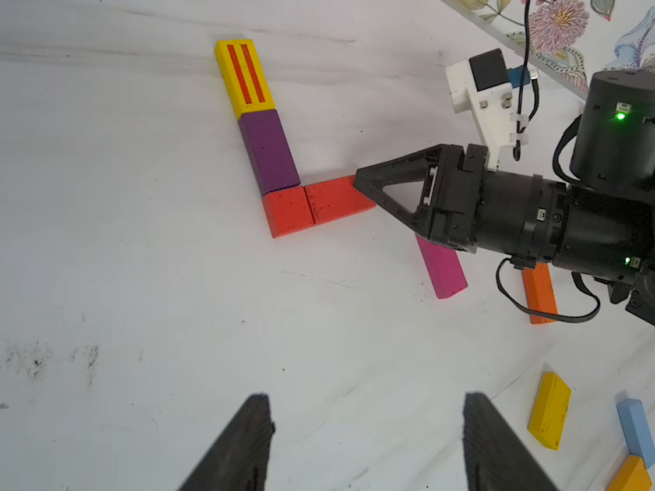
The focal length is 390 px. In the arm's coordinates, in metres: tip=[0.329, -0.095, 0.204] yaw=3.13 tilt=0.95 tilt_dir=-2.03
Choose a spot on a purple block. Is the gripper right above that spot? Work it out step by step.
Purple block: pixel (267, 151)
Where the gripper would land: (214, 378)
Error right in the image ≈ 0.017 m
Error up in the image ≈ 0.147 m
Image right, in the arm's axes = (cos(yaw), sin(yaw)) = (cos(3.13), sin(3.13)) = (-1.000, 0.012)
Image up, in the arm's axes = (-sin(yaw), cos(yaw)) = (-0.012, -1.000)
Move = error right * image right + error up * image up = 0.017 * (-1.000, 0.012) + 0.147 * (-0.012, -1.000) = (-0.019, -0.147) m
Target = tip + move = (0.329, -0.095) + (-0.019, -0.147) = (0.310, -0.242) m
Distance to move = sqrt((-0.019)^2 + (-0.147)^2) = 0.148 m
Lined up (within 0.02 m)? 0.148 >= 0.02, so no
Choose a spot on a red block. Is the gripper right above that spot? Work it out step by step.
Red block: pixel (334, 201)
Where the gripper would land: (214, 378)
Error right in the image ≈ 0.074 m
Error up in the image ≈ 0.120 m
Image right, in the arm's axes = (cos(yaw), sin(yaw)) = (cos(3.13), sin(3.13)) = (-1.000, 0.012)
Image up, in the arm's axes = (-sin(yaw), cos(yaw)) = (-0.012, -1.000)
Move = error right * image right + error up * image up = 0.074 * (-1.000, 0.012) + 0.120 * (-0.012, -1.000) = (-0.075, -0.119) m
Target = tip + move = (0.329, -0.095) + (-0.075, -0.119) = (0.254, -0.214) m
Distance to move = sqrt((-0.075)^2 + (-0.119)^2) = 0.141 m
Lined up (within 0.02 m)? 0.141 >= 0.02, so no
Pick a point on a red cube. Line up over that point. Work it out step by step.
Red cube: pixel (288, 212)
Where the gripper would land: (214, 378)
Error right in the image ≈ 0.036 m
Error up in the image ≈ 0.104 m
Image right, in the arm's axes = (cos(yaw), sin(yaw)) = (cos(3.13), sin(3.13)) = (-1.000, 0.012)
Image up, in the arm's axes = (-sin(yaw), cos(yaw)) = (-0.012, -1.000)
Move = error right * image right + error up * image up = 0.036 * (-1.000, 0.012) + 0.104 * (-0.012, -1.000) = (-0.037, -0.104) m
Target = tip + move = (0.329, -0.095) + (-0.037, -0.104) = (0.292, -0.199) m
Distance to move = sqrt((-0.037)^2 + (-0.104)^2) = 0.110 m
Lined up to begin with (within 0.02 m)? 0.110 >= 0.02, so no
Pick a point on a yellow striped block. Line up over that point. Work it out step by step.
Yellow striped block: pixel (246, 76)
Where the gripper would land: (214, 378)
Error right in the image ≈ -0.005 m, after correcting for the viewing angle (in raw pixels, the point is right of the landing spot)
Error up in the image ≈ 0.202 m
Image right, in the arm's axes = (cos(yaw), sin(yaw)) = (cos(3.13), sin(3.13)) = (-1.000, 0.012)
Image up, in the arm's axes = (-sin(yaw), cos(yaw)) = (-0.012, -1.000)
Move = error right * image right + error up * image up = -0.005 * (-1.000, 0.012) + 0.202 * (-0.012, -1.000) = (0.003, -0.202) m
Target = tip + move = (0.329, -0.095) + (0.003, -0.202) = (0.332, -0.297) m
Distance to move = sqrt(0.003^2 + (-0.202)^2) = 0.202 m
Lined up to begin with (within 0.02 m)? 0.202 >= 0.02, so no
